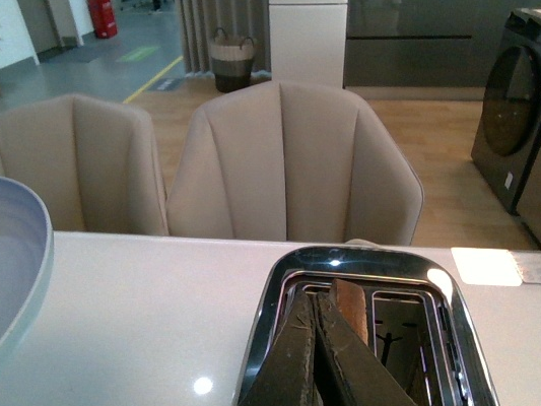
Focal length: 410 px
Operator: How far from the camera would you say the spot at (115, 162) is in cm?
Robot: 79.5
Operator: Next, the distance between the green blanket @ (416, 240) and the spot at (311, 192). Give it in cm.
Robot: not in frame
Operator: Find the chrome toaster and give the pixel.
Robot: (465, 352)
